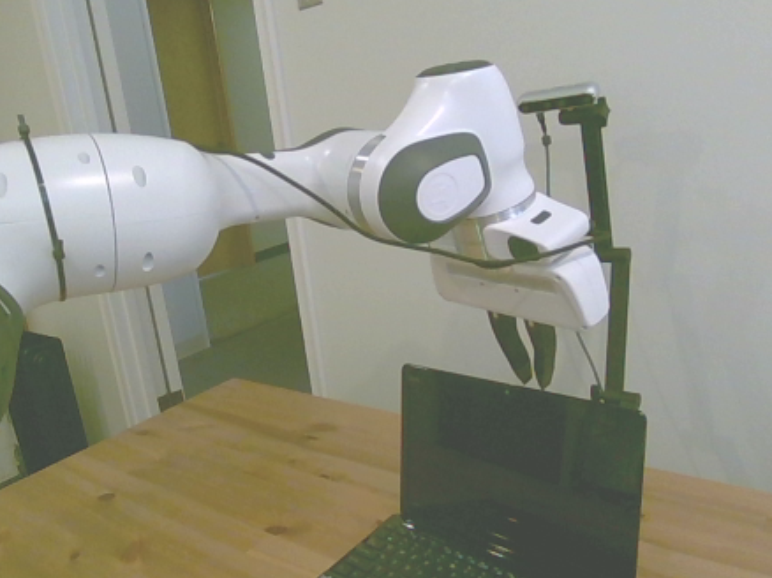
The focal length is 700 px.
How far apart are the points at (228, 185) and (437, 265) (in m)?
0.266
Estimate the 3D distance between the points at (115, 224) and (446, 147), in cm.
26.7
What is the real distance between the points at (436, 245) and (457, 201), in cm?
16.5
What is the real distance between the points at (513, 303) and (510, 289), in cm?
1.6
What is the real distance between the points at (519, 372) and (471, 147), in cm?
29.1
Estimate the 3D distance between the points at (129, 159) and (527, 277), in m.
0.382
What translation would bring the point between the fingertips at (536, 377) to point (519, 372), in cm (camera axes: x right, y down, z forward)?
-1.8, -0.5, 0.4
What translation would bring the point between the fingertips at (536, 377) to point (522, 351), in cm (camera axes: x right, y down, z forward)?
-1.5, -2.8, 0.2
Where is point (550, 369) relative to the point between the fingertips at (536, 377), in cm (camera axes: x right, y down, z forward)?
0.6, -1.3, -3.2
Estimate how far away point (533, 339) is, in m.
0.706
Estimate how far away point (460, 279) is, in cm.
73.4
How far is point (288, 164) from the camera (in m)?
0.629
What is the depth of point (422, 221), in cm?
56.4
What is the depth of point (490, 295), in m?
0.709
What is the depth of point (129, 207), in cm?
43.8
